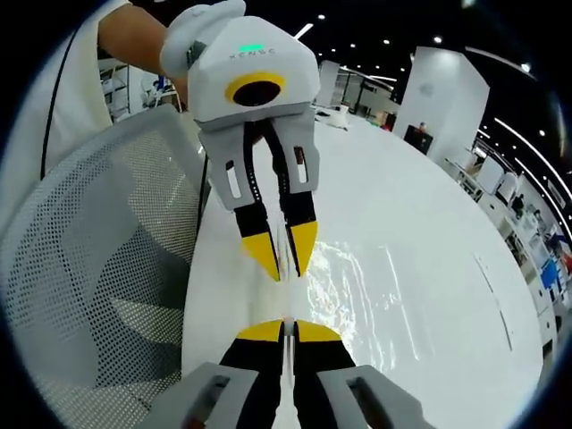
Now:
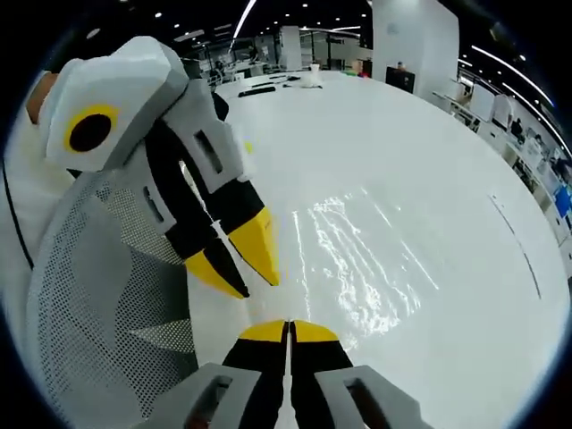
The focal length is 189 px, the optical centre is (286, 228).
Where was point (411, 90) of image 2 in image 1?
[425, 152]
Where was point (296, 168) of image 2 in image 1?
[314, 198]
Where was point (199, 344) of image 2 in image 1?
[190, 334]
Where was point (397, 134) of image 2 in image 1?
[406, 191]
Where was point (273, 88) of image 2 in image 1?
hidden
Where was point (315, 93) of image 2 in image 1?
[341, 134]
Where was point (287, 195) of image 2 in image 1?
hidden
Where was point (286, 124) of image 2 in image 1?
hidden
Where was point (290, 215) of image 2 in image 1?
hidden
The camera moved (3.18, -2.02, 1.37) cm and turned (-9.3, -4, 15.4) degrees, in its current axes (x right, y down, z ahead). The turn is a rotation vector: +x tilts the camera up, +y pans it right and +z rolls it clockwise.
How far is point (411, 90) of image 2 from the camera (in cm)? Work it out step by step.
In image 1: (425, 152)
Lens distortion: too large to triangulate
Depth ≈ 143.4 cm
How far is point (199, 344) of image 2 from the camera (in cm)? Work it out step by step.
In image 1: (190, 334)
Lens distortion: too large to triangulate
Depth ≈ 14.4 cm
